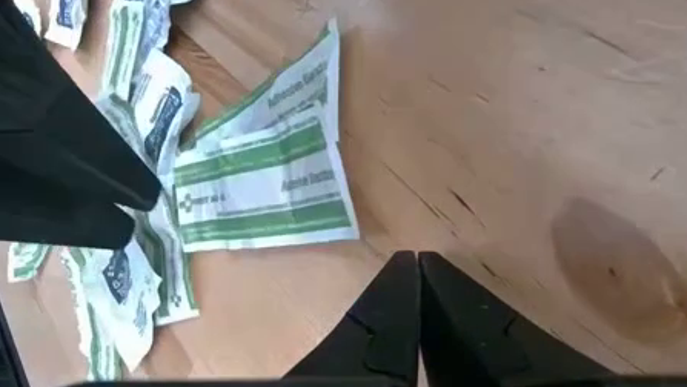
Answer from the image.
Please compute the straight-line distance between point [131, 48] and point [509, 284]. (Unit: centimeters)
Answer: 17.6 cm
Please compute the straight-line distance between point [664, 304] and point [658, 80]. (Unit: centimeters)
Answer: 3.9 cm
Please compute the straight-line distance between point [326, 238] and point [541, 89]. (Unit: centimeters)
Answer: 6.6 cm
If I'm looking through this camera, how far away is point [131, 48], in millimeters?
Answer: 204 mm
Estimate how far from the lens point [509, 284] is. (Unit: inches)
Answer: 4.0 in
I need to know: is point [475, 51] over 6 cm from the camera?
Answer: yep
